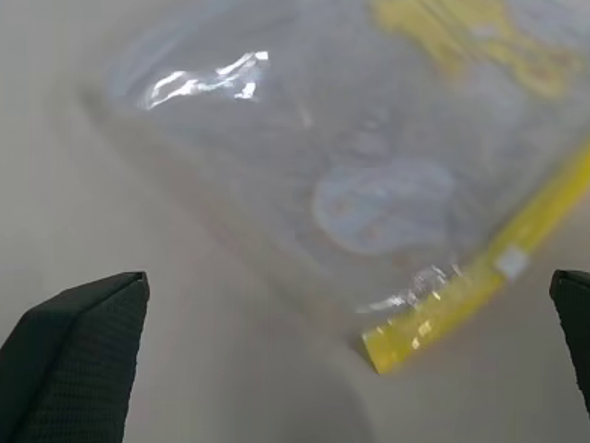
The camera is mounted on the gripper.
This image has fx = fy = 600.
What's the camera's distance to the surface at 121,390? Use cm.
8.6 cm
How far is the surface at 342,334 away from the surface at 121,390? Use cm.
7.2 cm
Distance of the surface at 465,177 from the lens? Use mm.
192 mm
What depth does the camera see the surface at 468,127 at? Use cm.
20.9 cm
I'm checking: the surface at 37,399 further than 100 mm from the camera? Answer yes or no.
No
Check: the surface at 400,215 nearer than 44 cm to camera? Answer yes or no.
Yes
